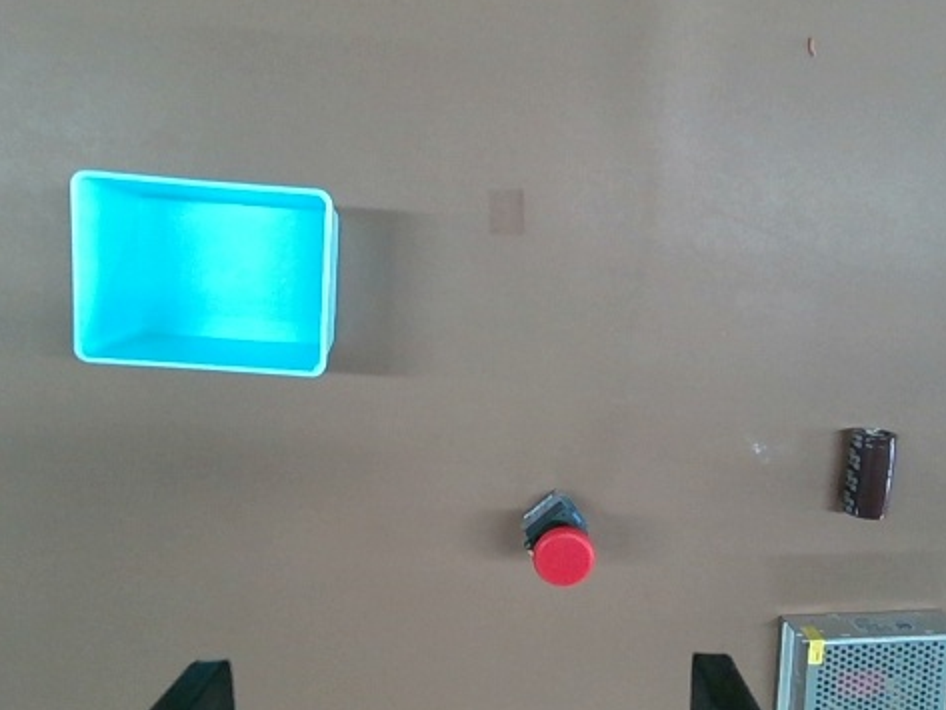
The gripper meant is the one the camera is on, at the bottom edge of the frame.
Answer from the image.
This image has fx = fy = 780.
lateral correction for the red button: Right
gripper advance to level with the red button: 31.9 centimetres
